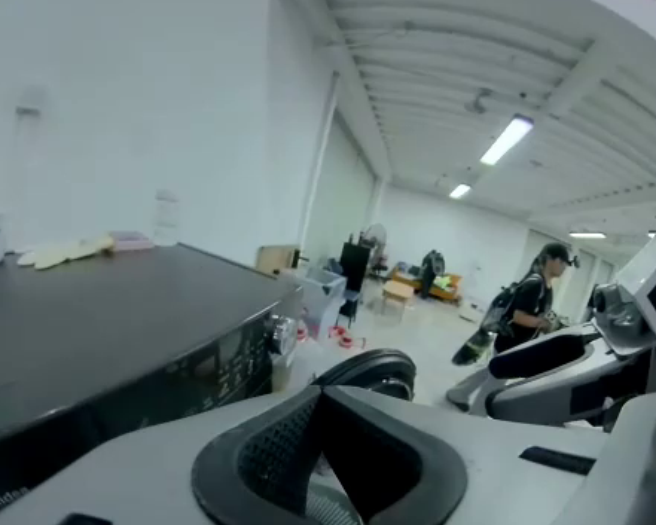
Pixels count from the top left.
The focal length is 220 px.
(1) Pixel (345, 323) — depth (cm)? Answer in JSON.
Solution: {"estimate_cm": 292.1}
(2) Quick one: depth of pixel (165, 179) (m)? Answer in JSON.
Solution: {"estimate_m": 0.818}
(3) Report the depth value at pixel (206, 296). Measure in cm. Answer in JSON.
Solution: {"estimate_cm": 30.6}
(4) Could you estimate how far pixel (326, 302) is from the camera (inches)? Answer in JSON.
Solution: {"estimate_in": 66.4}
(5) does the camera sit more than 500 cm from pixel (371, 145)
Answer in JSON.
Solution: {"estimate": false}
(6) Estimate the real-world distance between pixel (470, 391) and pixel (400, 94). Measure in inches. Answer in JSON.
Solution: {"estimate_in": 127.1}
